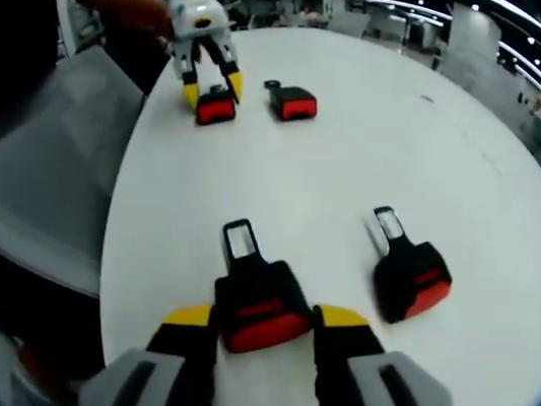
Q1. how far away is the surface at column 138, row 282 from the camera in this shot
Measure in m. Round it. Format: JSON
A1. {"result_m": 0.13}

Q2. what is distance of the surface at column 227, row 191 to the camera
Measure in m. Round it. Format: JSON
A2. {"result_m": 0.19}

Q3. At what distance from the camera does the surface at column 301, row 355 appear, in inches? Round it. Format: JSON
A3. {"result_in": 4}

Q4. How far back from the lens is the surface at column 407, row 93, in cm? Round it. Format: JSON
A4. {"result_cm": 36}

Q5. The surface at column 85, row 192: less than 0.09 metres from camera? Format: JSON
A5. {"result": false}

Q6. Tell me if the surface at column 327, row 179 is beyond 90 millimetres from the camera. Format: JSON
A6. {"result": true}

